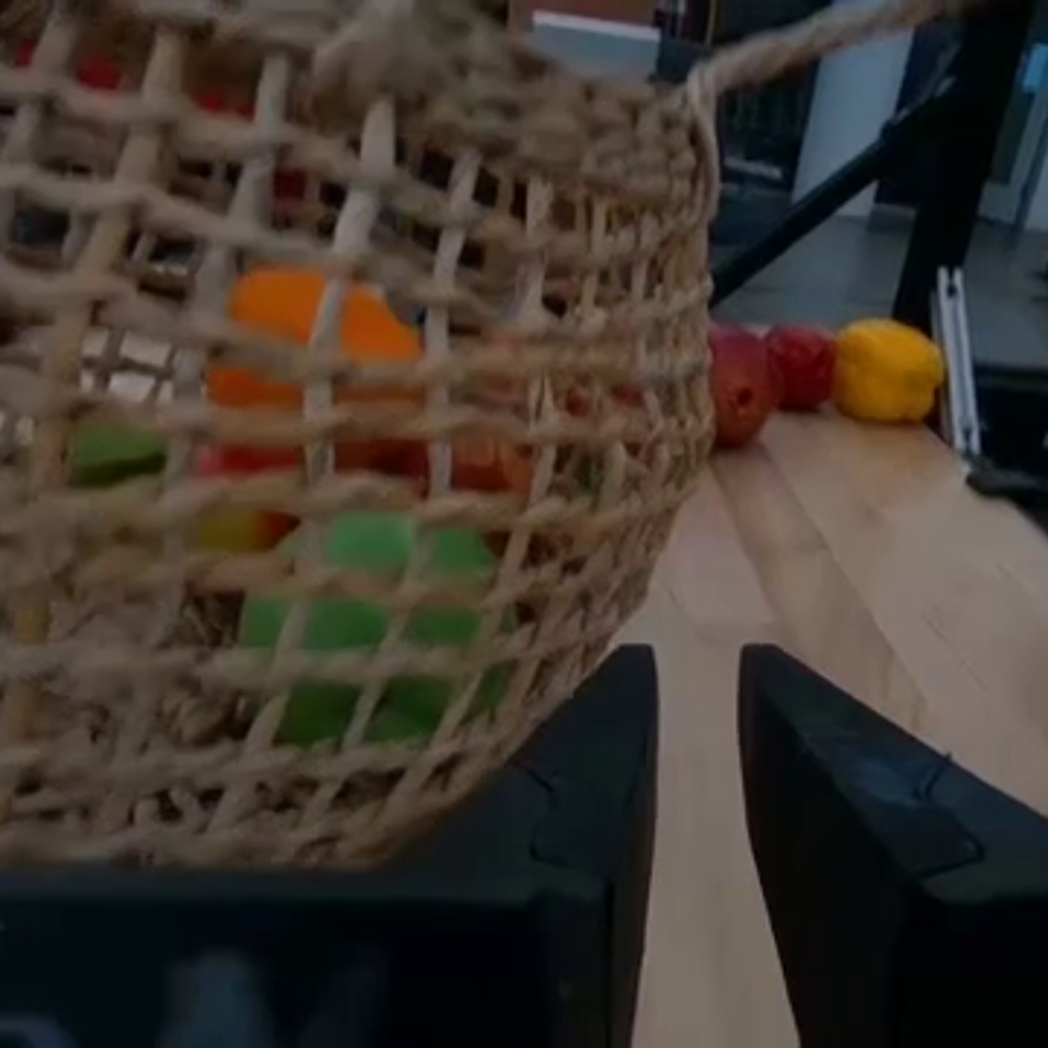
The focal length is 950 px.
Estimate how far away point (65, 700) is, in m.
0.104
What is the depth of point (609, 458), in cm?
13.1
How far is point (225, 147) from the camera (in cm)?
9.7
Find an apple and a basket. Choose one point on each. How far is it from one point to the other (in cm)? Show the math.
Apple: pixel (799, 344), depth ≈ 71.0 cm
Basket: pixel (10, 179), depth ≈ 9.3 cm
Difference in the image plane ≈ 21.9 cm
Depth difference = 71.0 - 9.3 = 61.7 cm
Distance = √(difference in the image plane² + depth difference²) = √(21.9² + 61.7²) = 65.5 cm
